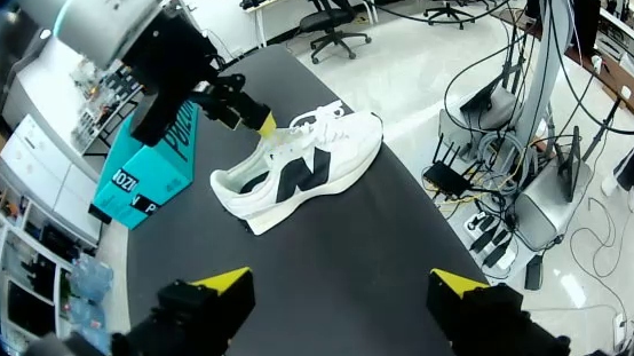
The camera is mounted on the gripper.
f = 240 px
- From the camera's angle, does the shoe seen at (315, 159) head right if it's pushed at the teal shoebox?
[A] no
[B] yes
- [A]
- Rotate the picture 90 degrees clockwise. Does the shoe end up below or above the teal shoebox?
[A] below
[B] above
- [A]
